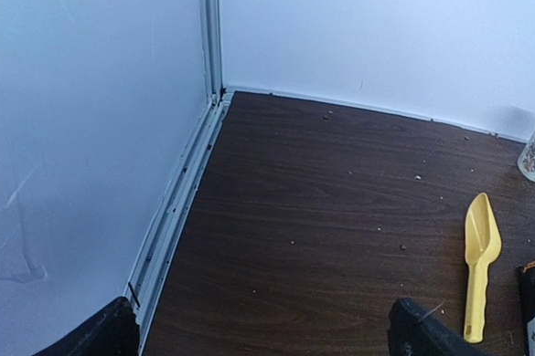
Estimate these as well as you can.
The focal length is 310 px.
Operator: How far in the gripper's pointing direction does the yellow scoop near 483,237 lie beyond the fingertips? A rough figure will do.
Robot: 0.21 m
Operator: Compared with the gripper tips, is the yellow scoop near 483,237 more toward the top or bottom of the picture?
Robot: top
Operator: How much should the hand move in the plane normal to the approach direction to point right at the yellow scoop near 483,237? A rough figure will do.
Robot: 0.32 m right and 0.16 m down
